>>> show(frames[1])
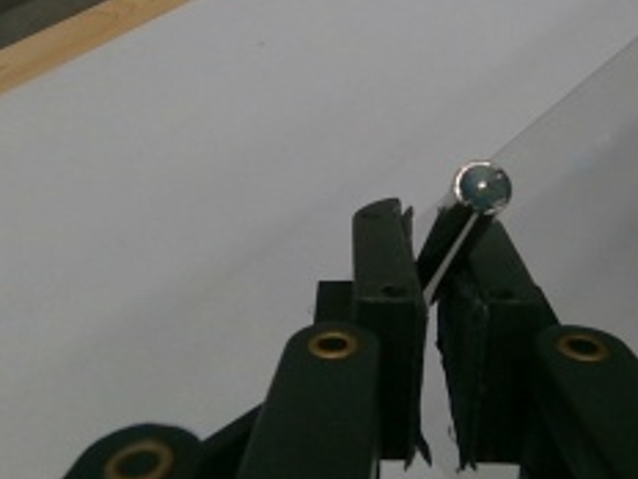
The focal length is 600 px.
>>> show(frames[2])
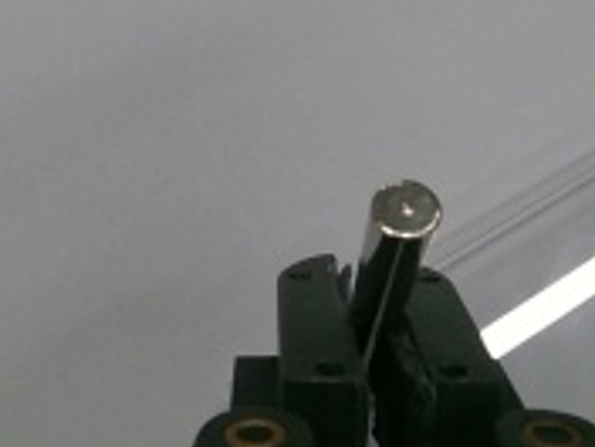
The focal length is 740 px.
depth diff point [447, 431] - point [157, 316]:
-57 mm.
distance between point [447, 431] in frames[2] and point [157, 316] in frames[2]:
71 mm.
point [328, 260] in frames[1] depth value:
238 mm.
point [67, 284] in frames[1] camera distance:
251 mm.
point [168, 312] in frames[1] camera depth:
237 mm.
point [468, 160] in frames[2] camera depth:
153 mm.
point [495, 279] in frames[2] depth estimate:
132 mm.
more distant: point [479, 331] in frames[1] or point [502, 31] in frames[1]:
Point [502, 31] in frames[1].
